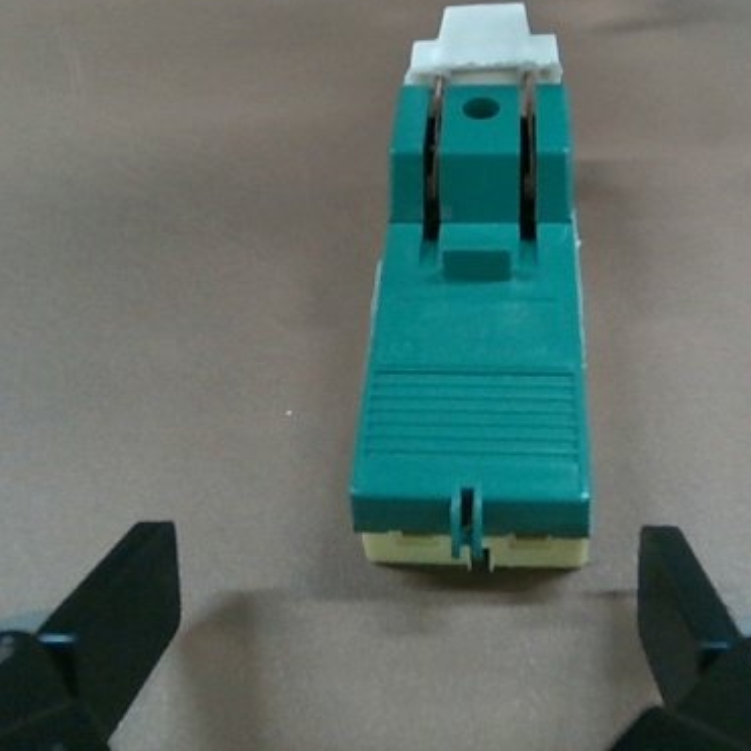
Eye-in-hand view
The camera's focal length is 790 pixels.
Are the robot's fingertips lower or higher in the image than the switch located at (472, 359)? Lower.
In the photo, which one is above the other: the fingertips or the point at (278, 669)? The fingertips.
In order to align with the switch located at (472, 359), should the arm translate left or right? Right.
